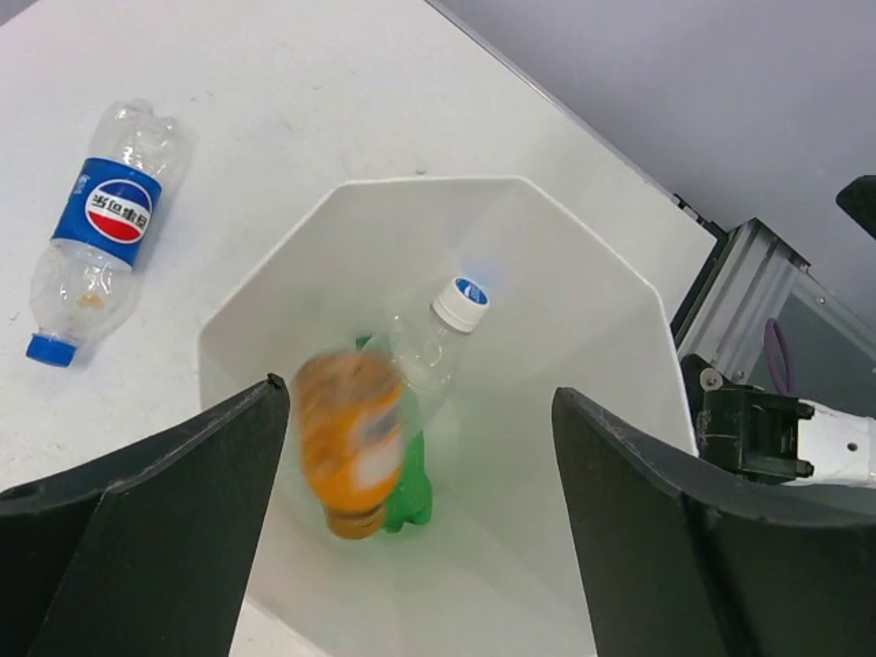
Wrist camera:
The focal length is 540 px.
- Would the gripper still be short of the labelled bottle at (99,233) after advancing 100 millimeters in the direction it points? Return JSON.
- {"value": true}
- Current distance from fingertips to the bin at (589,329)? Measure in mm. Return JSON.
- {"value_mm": 174}
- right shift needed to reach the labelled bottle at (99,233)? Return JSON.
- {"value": false}
